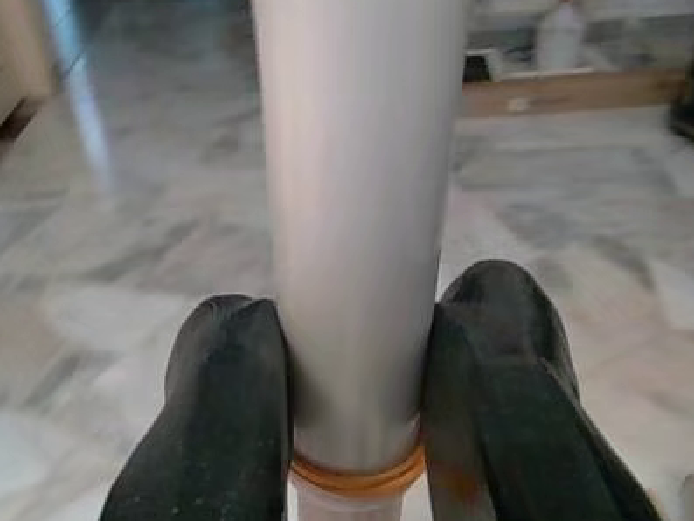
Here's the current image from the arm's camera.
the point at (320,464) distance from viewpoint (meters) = 0.097
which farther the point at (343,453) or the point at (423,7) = point at (343,453)
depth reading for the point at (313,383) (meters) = 0.090
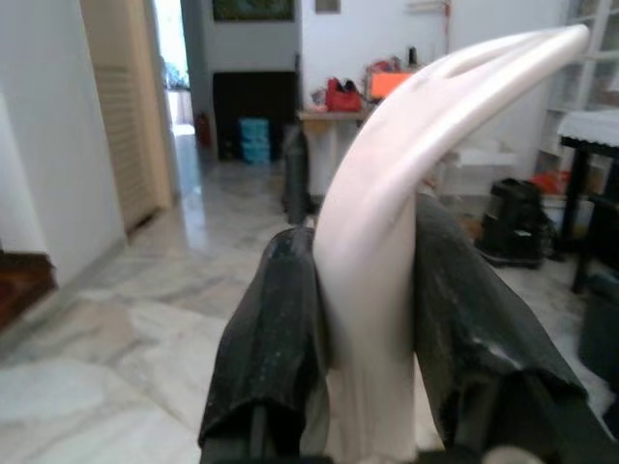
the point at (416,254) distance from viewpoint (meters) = 0.071
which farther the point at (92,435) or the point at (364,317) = point at (92,435)
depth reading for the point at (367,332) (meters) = 0.074
